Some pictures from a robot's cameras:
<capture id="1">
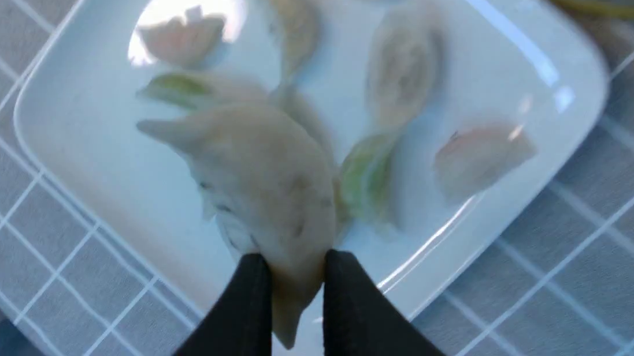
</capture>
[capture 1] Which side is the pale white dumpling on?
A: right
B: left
A
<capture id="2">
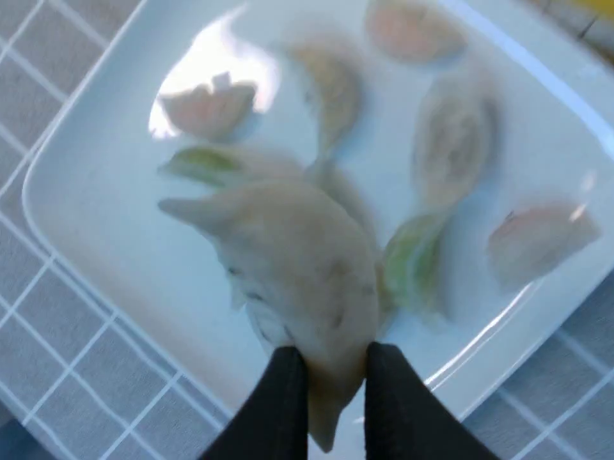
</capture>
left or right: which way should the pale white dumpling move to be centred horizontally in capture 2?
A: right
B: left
B
